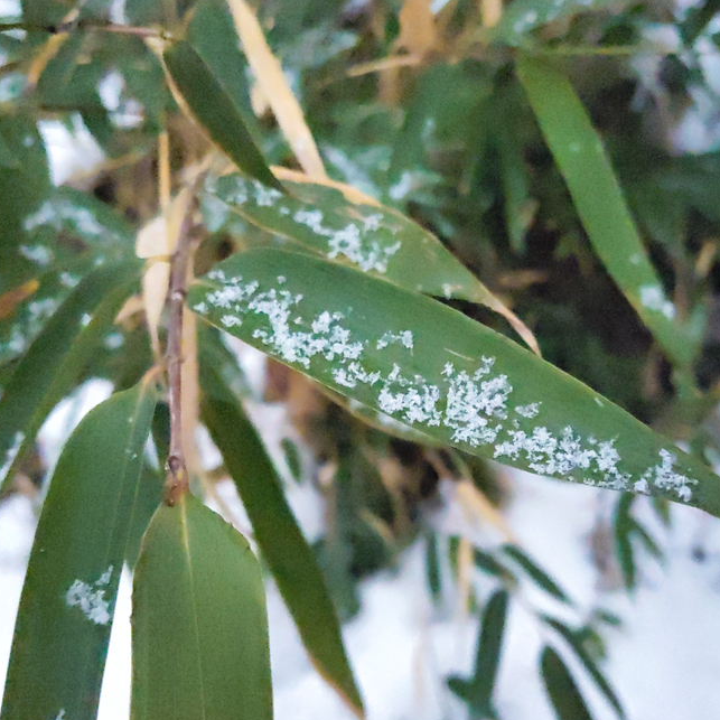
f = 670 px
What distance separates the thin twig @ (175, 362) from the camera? Approx. 4.4 inches.
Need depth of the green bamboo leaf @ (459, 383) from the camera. Approx. 3.9 inches.
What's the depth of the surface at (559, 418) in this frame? Approx. 3.8 inches.
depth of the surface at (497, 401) Approx. 3.9 inches.
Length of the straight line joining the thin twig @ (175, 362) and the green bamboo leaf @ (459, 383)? Approx. 1.9 inches.
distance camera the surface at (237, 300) Approx. 4.5 inches.
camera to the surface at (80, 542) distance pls Approx. 4.1 inches.
